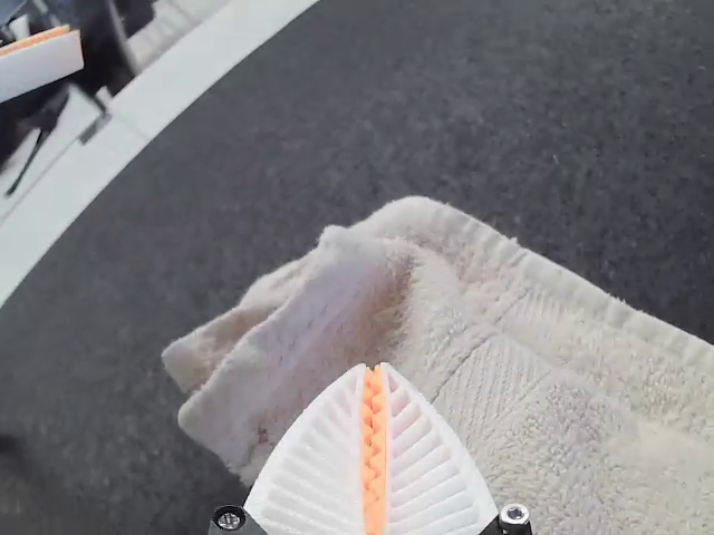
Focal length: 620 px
Operator: Verify: the surface at (327, 183) has smaller depth from the camera than the surface at (100, 117). Answer yes or no.
Robot: Yes.
Operator: Work out how far the surface at (567, 145) is from the camera's viewpoint. Answer in a sentence.
Robot: The photo places the surface at (567, 145) at a depth of 24.3 centimetres.
Operator: Of the two, the surface at (570, 261) and the surface at (438, 505), which is closest to the camera? Answer in a sentence.
Robot: Checking the surface at (570, 261) against the surface at (438, 505), the one with less depth is the surface at (438, 505).
Operator: Depth estimate for the surface at (245, 66), please. Answer in a sentence.
Robot: Looking through the camera, the surface at (245, 66) is about 43.9 centimetres away.
Operator: distance from the surface at (438, 505) to the surface at (570, 261)? Answer in a sentence.
Robot: The surface at (570, 261) lies at a distance from the surface at (438, 505) of about 12.3 centimetres.
